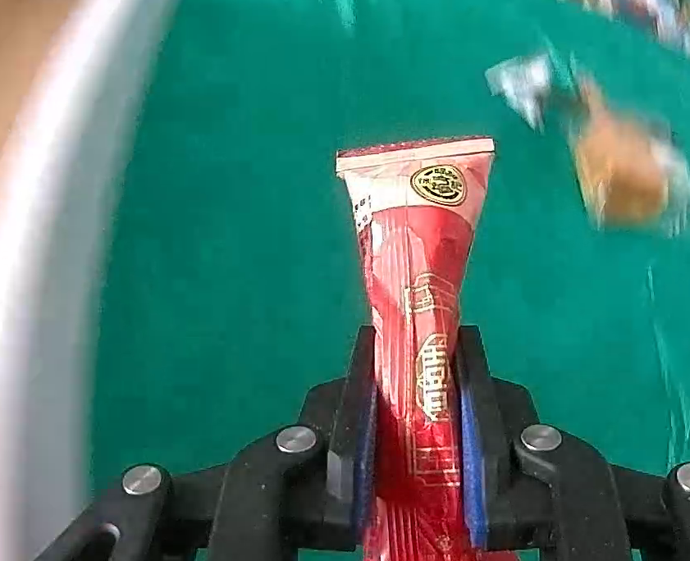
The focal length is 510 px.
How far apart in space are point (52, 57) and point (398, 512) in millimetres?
359

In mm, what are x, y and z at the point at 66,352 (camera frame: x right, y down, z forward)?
(-115, 32, 185)

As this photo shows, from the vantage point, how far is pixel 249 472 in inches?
2.98

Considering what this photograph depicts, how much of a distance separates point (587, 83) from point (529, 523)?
0.529 metres

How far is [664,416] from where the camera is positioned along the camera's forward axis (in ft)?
0.954

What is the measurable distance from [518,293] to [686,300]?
173 mm

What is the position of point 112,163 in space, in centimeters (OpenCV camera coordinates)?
(-13.2, -6.1, 25.8)

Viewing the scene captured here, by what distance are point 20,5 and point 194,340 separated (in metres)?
0.317

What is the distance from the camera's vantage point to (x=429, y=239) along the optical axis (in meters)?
0.107

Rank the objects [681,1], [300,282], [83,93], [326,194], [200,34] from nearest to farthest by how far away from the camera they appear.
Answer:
[83,93]
[300,282]
[326,194]
[200,34]
[681,1]

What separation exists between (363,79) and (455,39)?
0.134 meters

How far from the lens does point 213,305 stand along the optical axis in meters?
0.255

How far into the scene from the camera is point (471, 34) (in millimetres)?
448

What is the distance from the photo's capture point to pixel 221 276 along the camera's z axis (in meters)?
0.264

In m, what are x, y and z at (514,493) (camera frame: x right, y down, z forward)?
(0.025, 0.034, 0.072)

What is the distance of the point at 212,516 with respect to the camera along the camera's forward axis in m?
0.072

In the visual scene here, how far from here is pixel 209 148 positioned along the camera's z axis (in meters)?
0.299

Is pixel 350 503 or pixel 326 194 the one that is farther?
pixel 326 194

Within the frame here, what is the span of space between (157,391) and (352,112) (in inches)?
9.07

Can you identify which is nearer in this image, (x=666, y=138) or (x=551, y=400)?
(x=551, y=400)

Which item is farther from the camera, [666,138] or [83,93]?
[666,138]

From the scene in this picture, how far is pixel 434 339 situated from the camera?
0.100m

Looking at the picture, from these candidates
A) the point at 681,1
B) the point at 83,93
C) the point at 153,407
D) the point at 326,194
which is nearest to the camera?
the point at 83,93
